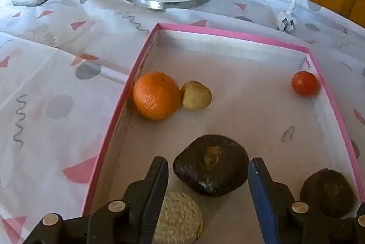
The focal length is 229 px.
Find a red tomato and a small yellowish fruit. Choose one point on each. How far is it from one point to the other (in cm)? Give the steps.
Red tomato: pixel (305, 83), depth ~ 21.4 cm
Small yellowish fruit: pixel (196, 96), depth ~ 18.3 cm
Gap in the image plane ~ 10.7 cm
Depth gap = 21.4 - 18.3 = 3.1 cm
Total distance = sqrt(gap in the image plane**2 + depth gap**2) = sqrt(10.7**2 + 3.1**2) = 11.1 cm
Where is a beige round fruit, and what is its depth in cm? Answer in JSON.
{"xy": [177, 219], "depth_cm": 11.1}
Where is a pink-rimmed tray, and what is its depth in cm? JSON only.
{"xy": [149, 46], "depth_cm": 22.3}
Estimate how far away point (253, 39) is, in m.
0.251
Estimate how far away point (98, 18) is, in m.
0.289
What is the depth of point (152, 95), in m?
0.163
